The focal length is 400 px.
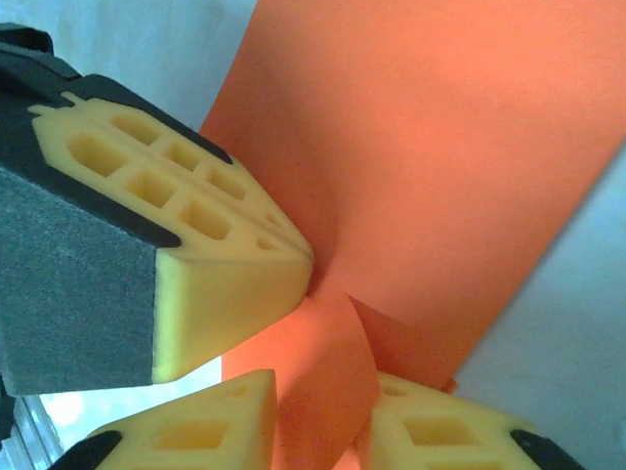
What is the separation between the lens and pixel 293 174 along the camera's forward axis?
108 millimetres

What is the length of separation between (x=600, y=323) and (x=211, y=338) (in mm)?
72

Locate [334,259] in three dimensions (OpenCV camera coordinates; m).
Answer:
(0.005, 0.006, 0.100)

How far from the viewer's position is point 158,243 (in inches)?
2.67

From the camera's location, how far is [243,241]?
0.277 ft

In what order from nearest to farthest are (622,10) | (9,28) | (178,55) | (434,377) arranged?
(622,10) < (434,377) < (9,28) < (178,55)

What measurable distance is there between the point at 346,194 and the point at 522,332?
4.8 centimetres

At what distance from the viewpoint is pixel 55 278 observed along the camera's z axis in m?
0.070

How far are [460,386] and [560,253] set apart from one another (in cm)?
3.3

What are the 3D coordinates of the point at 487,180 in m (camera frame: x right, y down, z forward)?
(0.033, -0.010, 0.077)

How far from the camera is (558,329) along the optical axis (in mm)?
70

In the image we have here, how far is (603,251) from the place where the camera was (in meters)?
0.065

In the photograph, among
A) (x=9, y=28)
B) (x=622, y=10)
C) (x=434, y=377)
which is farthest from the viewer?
(x=9, y=28)

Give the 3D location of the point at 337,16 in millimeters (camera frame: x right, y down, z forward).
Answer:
(6, -53, 98)

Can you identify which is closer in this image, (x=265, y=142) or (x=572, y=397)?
(x=572, y=397)

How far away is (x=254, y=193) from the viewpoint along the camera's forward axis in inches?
4.06

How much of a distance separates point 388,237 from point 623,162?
0.145 feet

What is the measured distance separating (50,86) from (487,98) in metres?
0.089

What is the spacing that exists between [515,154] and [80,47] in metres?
0.208

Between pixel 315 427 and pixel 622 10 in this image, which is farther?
pixel 315 427

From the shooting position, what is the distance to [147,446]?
6.1 cm

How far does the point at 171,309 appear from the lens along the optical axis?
73 mm

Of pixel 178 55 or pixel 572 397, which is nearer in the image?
pixel 572 397
